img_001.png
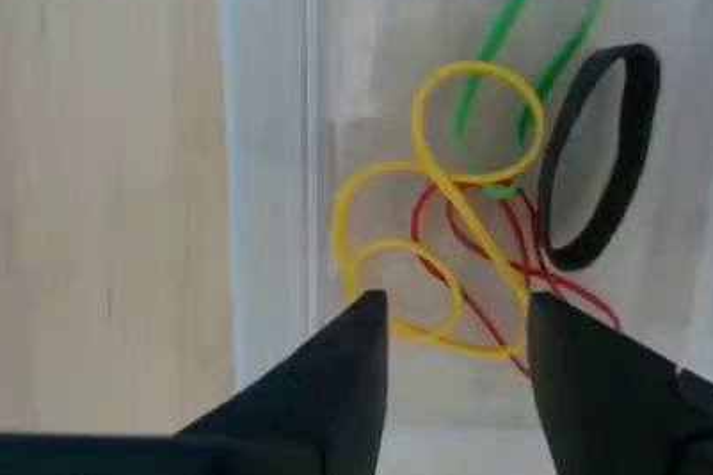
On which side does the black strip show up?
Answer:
right
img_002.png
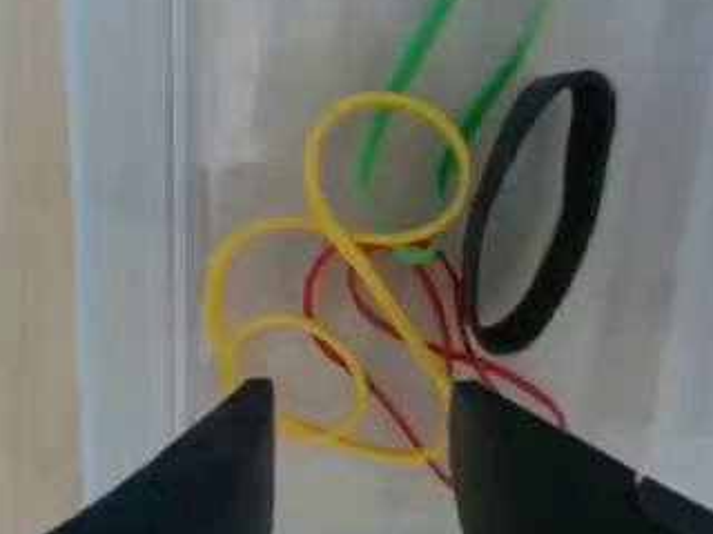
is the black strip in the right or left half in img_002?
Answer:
right
